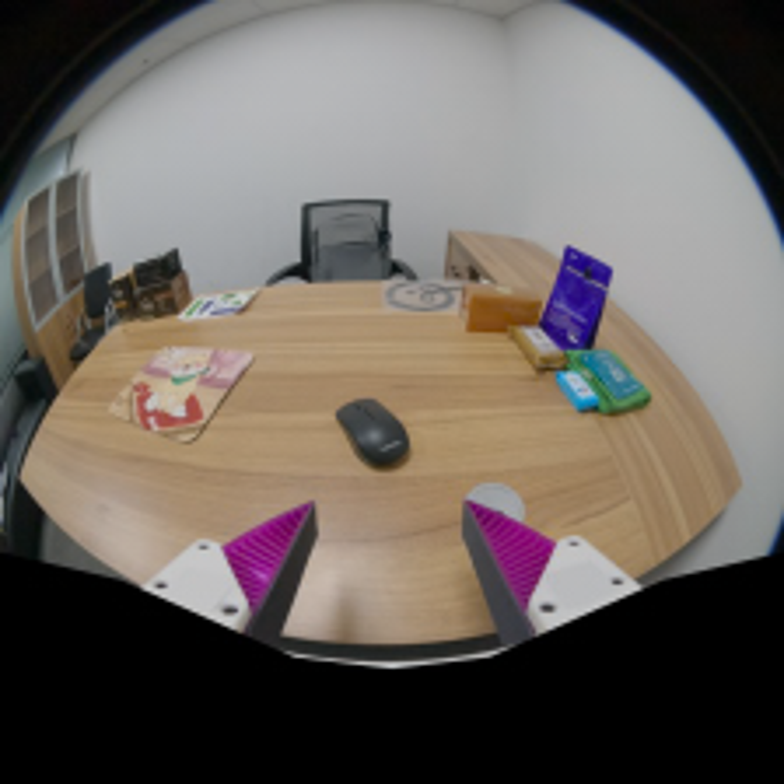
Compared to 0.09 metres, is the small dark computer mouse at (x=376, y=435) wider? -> no
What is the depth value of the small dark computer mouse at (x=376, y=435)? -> 336 millimetres
